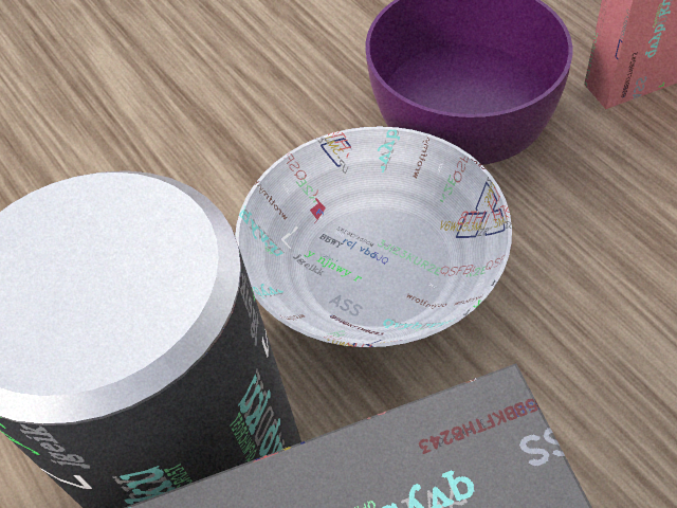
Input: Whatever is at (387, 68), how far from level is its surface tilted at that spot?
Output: Around 75°
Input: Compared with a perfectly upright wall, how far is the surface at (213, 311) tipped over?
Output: Around 45°
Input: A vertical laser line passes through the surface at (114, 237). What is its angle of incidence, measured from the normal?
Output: Around 0°
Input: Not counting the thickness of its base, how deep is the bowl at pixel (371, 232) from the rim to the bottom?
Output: Around 2.5 centimeters
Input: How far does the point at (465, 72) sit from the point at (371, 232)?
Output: Around 10.7 centimeters
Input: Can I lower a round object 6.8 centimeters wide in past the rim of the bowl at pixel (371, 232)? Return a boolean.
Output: True
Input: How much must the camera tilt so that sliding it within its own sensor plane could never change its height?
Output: Around 36°
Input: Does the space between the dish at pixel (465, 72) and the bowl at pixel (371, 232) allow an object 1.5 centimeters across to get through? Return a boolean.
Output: False
